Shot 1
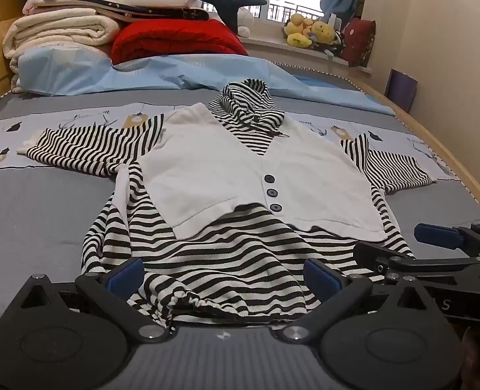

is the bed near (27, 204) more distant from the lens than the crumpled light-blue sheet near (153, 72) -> no
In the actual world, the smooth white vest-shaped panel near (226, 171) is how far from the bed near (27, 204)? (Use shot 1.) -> 0.388 metres
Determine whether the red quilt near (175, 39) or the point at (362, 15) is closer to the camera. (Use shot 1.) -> the red quilt near (175, 39)
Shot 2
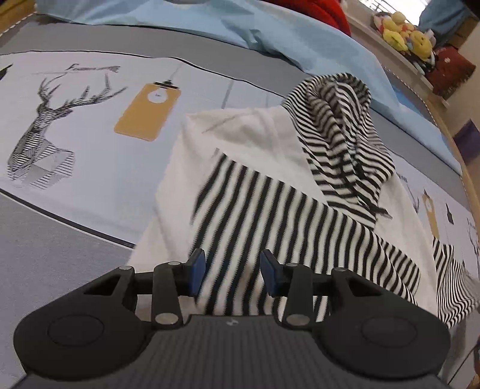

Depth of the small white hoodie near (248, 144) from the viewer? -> 0.286 metres
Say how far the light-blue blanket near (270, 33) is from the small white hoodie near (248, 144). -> 0.352 metres
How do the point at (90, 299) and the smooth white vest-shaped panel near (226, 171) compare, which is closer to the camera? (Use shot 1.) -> the point at (90, 299)
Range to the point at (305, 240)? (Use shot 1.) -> 0.346 metres
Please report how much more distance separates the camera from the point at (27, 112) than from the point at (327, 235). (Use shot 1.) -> 0.233 metres
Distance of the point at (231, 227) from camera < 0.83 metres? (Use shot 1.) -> yes
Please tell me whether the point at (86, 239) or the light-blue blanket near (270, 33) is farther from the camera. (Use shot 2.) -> the light-blue blanket near (270, 33)
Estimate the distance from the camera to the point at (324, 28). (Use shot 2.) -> 0.406 metres
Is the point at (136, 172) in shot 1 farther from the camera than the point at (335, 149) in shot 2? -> yes
